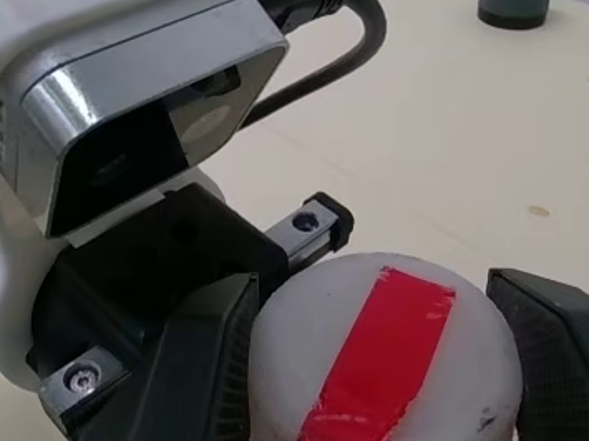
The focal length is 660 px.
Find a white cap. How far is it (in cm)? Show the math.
Position in the image: (440, 393)
Endpoints: (251, 402), (518, 402)
Apparent size = 518 - 251 = 267 px
True size ~ 3.4 cm
Distance from the camera = focal length * true size / apparent size = 660 * 3.4 / 267 = 8.4 cm
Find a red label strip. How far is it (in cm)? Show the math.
Position in the image: (374, 382)
Endpoints: (327, 379), (405, 409)
Apparent size = sqrt((405 - 327)**2 + (409 - 379)**2) = 84 px
True size ~ 1.0 cm
Distance from the camera = focal length * true size / apparent size = 660 * 1.0 / 84 = 7.9 cm
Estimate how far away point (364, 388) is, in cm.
8.2
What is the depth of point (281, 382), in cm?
8.5
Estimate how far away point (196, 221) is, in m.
0.147
